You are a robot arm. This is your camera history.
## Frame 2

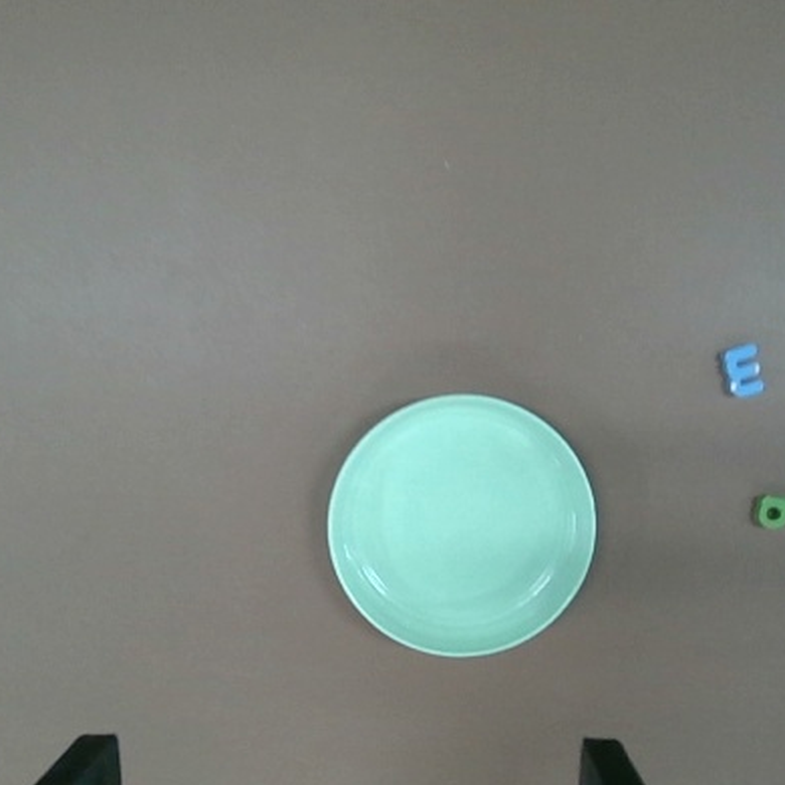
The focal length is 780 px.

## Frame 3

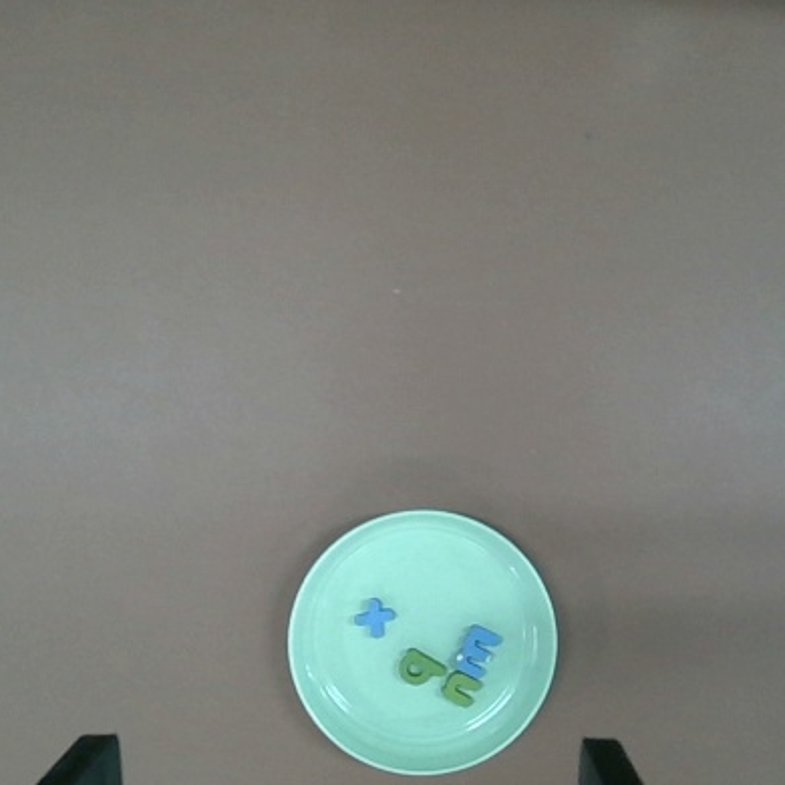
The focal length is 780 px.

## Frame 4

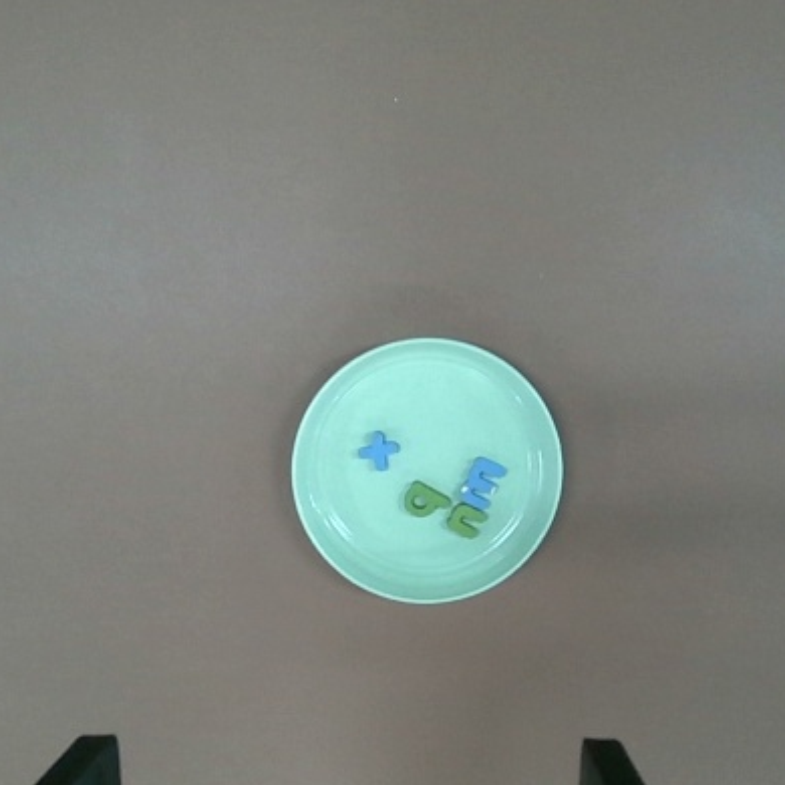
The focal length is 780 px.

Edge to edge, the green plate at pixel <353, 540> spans 7.9 inches.
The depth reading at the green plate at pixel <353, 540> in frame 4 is 23.9 inches.
